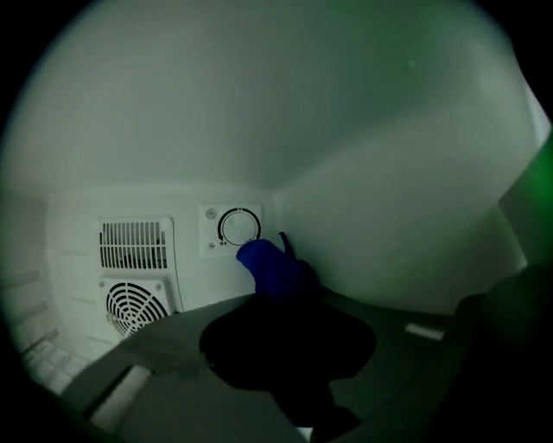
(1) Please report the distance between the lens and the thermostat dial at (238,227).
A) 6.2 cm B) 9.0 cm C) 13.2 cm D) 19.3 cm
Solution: C) 13.2 cm
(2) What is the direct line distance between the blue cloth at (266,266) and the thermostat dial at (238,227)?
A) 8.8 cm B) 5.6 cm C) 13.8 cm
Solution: B) 5.6 cm
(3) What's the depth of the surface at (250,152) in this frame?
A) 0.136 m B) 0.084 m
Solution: B) 0.084 m
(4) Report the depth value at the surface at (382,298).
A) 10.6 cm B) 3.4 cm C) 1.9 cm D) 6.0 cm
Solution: D) 6.0 cm
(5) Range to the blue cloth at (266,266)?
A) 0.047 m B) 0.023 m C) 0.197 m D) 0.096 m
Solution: D) 0.096 m
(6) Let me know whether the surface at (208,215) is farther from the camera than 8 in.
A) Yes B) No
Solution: B) No
